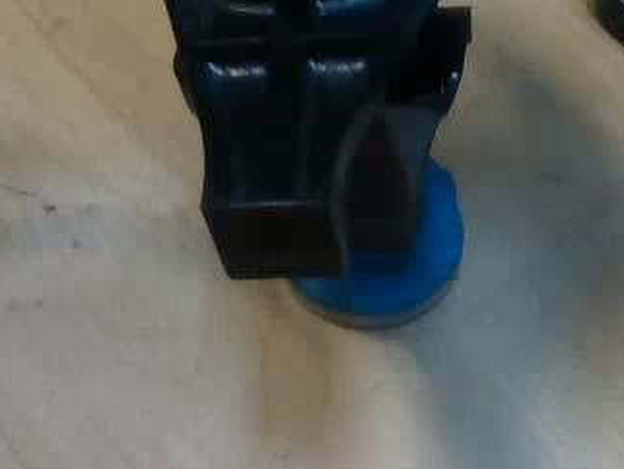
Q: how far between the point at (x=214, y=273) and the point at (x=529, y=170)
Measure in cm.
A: 9.5
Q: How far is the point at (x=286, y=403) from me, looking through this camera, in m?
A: 0.296
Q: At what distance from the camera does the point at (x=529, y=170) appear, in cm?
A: 33.8
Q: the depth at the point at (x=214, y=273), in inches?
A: 12.5
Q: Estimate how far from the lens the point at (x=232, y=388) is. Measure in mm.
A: 299
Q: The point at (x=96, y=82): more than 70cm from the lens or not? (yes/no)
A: no
